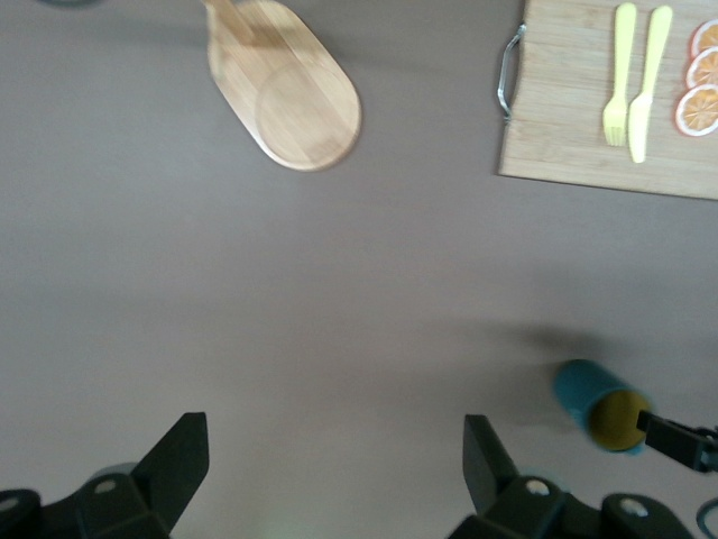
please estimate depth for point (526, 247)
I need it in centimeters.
56.6 centimeters
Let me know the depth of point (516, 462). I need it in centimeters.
61.1 centimeters
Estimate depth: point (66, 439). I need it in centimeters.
62.7 centimeters
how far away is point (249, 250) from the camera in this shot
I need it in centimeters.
57.8 centimeters
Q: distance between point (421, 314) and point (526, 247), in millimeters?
163 millimeters
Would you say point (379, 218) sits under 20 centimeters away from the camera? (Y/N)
N
